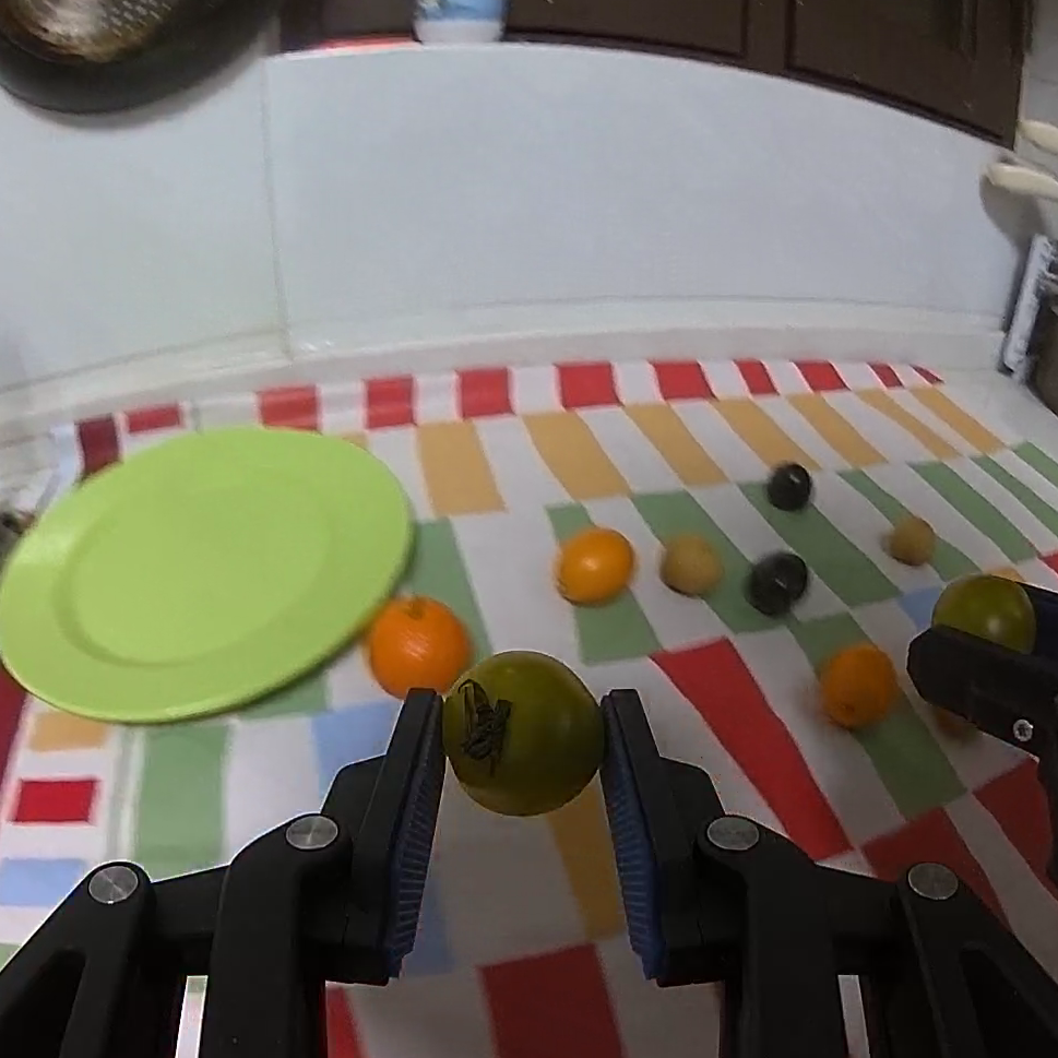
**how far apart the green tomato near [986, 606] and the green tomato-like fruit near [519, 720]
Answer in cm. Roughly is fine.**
13 cm

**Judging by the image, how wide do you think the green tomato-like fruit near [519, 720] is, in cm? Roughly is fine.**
3 cm

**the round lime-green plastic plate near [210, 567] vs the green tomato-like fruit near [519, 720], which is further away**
the round lime-green plastic plate

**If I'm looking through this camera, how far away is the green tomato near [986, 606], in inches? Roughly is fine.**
6 in

